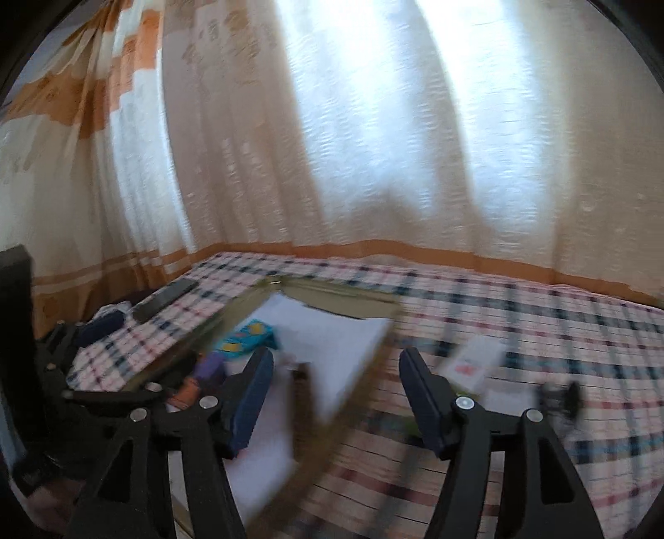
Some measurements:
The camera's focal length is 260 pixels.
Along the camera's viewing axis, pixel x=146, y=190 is 0.605 m out.
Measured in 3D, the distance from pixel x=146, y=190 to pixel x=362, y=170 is 0.684 m.
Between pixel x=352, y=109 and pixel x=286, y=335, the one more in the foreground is pixel x=286, y=335.
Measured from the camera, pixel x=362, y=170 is 0.412 m away.
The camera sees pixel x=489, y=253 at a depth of 0.364 m.
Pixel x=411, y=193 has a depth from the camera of 0.383 m.
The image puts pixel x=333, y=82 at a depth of 0.326 m.
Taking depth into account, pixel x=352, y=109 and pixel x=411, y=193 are 0.178 m apart.
